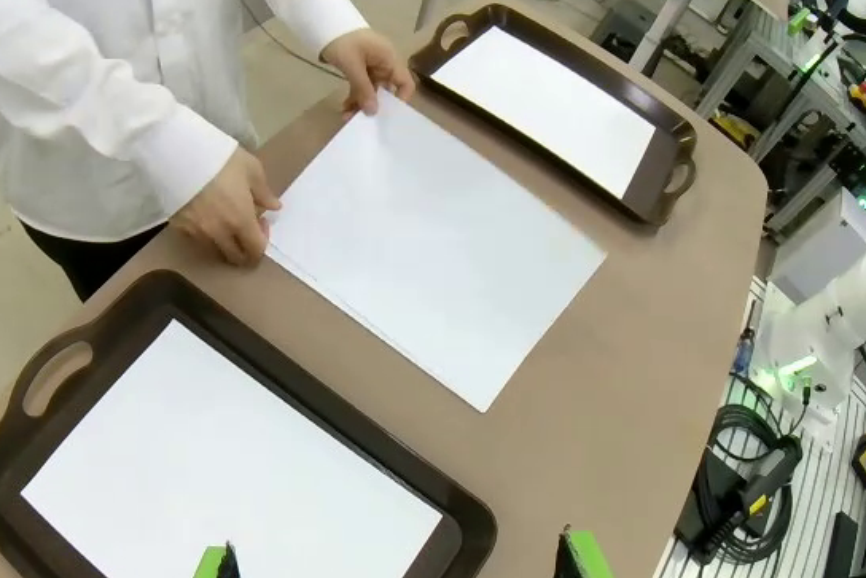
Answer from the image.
Operator: Which sits closer to the camera, the sheet @ (401, 225) or the plain cuff @ (182, 153), in this frame?
Robot: the plain cuff
Operator: What would you say the width of the sheet @ (401, 225) is? I need it in cm. No need to be exact. Spell it out.
Robot: thirty-one centimetres
Operator: Depth reading at the tray @ (648, 201)? I need it in cm. No need to be exact. Spell it out.
Robot: sixty-eight centimetres
